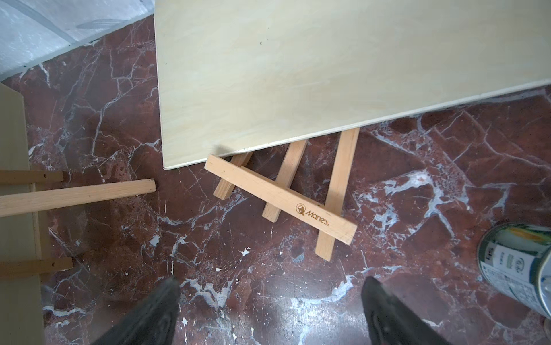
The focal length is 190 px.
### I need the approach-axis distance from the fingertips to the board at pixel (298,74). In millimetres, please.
199 mm

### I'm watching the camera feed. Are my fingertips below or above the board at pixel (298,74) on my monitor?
Below

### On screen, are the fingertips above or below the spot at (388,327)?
Above

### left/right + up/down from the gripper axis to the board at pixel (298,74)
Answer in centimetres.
Right 3.3 cm, up 8.3 cm

